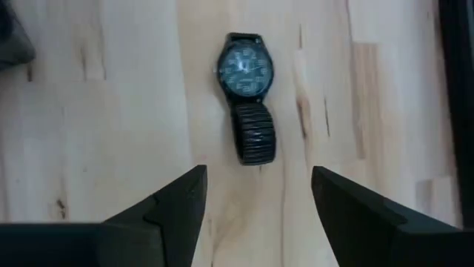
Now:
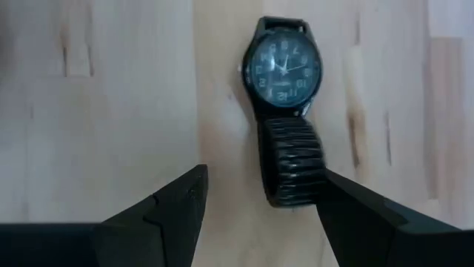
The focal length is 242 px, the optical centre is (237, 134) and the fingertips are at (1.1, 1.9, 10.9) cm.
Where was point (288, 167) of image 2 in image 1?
[252, 135]
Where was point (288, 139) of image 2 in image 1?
[252, 117]
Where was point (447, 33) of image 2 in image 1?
[367, 38]
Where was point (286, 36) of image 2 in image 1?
[246, 46]
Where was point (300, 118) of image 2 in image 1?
[260, 103]
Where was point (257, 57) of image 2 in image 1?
[226, 62]
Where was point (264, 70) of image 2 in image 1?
[232, 70]
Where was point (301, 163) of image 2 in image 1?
[262, 132]
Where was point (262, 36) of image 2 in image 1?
[230, 47]
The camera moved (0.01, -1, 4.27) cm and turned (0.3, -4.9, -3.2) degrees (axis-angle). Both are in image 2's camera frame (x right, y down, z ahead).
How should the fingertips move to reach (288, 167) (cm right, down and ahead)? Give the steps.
Same point in image 1: (252, 135)
Lens distortion: small
Without the rotation = (252, 135) rotated by (-0.3, 4.9, 3.2) degrees = (273, 138)
Disparity in y = 138 - 167 = -29 px
Pixels from centre = 138 - 134 = 4 px
Depth = (focal length * move down - pixels from centre * move ahead) / disparity = (242 * (-1) - 4 * 4.27) / (-29) = (-242 - 17.08) / (-29) = -259.08 / (-29) = 8.9 cm
Right of the camera = (x - centre x) * depth / focal length = (288 - 237) * 8.9 / 242 = 1.9 cm
Down from the camera = (y - centre y) * depth / focal length = (167 - 134) * 8.9 / 242 = 1.2 cm
From the fingertips = (right, down, depth) - fingertips = (1.9, 1.2, 8.9) - (1.1, 1.9, 10.9) = (0.8, -0.7, -2.0) cm
Between the fingers? maybe
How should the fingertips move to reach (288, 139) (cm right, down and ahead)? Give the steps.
Same point in image 1: (252, 117)
Lens distortion: small
Without the rotation = (252, 117) rotated by (-0.3, 4.9, 3.2) degrees = (274, 120)
Disparity in y = 120 - 139 = -19 px
Pixels from centre = 120 - 134 = -14 px
Depth = (focal length * move down - pixels from centre * move ahead) / disparity = (242 * (-1) - (-14) * 4.27) / (-19) = (-242 - (-59.78)) / (-19) = -182.22 / (-19) = 9.6 cm
Right of the camera = (x - centre x) * depth / focal length = (288 - 237) * 9.6 / 242 = 2.0 cm
Down from the camera = (y - centre y) * depth / focal length = (139 - 134) * 9.6 / 242 = 0.2 cm
From the fingertips = (right, down, depth) - fingertips = (2.0, 0.2, 9.6) - (1.1, 1.9, 10.9) = (0.9, -1.7, -1.3) cm
Between the fingers? no
